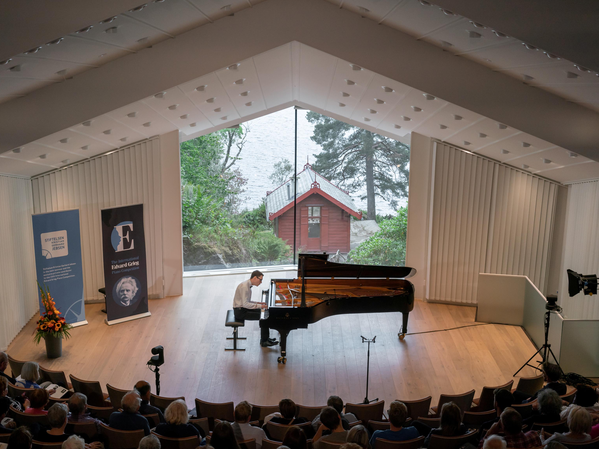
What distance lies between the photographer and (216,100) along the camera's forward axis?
8.92 m

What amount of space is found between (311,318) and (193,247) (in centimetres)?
799

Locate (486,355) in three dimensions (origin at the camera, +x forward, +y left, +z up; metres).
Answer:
(8.10, -2.88, -2.02)

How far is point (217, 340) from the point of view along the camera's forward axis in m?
8.63

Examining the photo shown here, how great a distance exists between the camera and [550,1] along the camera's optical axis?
4.41 metres

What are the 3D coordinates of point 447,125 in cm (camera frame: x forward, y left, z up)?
(856, -240, 161)

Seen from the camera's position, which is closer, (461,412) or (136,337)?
(461,412)

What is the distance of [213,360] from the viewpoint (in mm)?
7851

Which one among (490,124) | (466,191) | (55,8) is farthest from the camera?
(466,191)

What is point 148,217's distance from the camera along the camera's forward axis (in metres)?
10.5

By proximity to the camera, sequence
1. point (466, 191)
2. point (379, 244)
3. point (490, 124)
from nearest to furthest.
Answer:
point (490, 124) < point (466, 191) < point (379, 244)

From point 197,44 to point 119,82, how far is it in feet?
3.68

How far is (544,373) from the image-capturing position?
5535 millimetres

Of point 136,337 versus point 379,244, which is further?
point 379,244

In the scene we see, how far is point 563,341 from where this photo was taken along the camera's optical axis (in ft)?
23.4

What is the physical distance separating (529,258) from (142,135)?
7567mm

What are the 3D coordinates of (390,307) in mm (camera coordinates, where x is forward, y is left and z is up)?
(8004, -1381, -1267)

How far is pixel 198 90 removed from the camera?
798cm

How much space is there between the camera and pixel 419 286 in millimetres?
10888

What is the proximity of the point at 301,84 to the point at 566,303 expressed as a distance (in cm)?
599

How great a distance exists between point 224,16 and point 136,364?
5.02 meters

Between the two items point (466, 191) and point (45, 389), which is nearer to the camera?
point (45, 389)

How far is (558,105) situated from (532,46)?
2.18 metres
